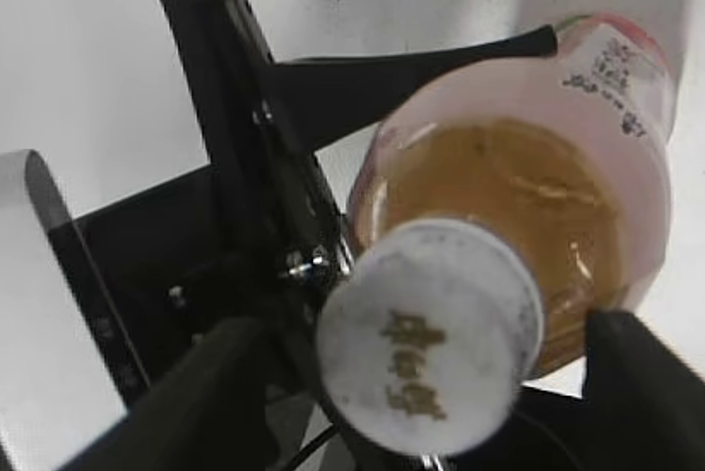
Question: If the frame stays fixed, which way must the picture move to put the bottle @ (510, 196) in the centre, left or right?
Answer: left

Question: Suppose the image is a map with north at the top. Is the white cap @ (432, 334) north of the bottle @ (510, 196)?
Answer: no

